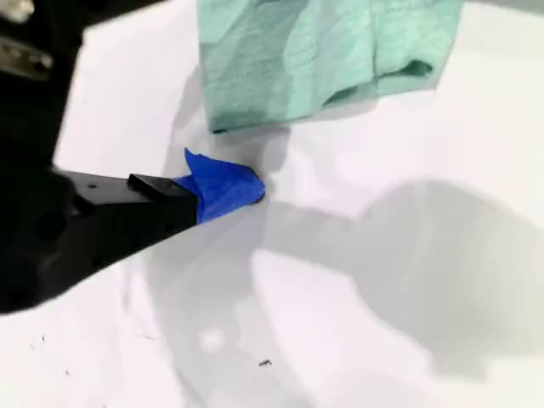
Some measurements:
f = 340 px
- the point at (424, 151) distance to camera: 0.07 m
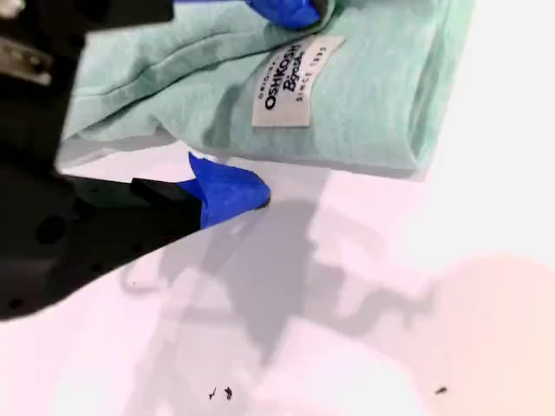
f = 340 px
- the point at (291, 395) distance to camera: 0.09 m
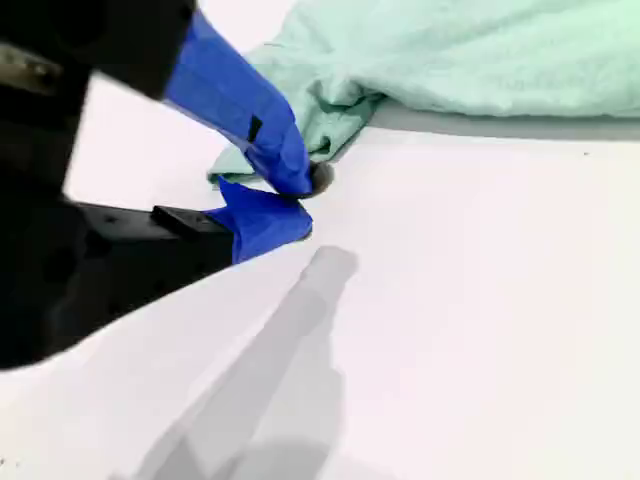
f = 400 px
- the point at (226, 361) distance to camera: 0.13 m
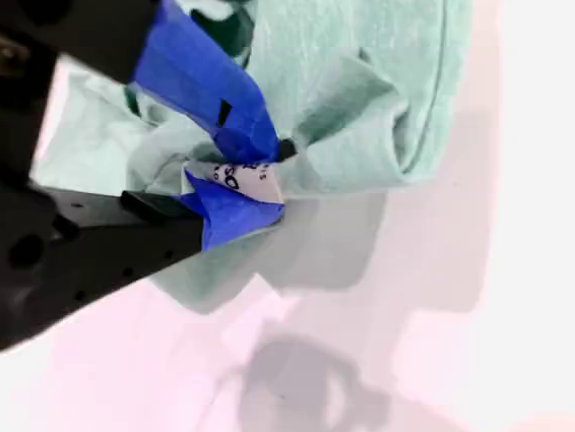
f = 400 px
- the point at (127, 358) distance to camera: 0.19 m
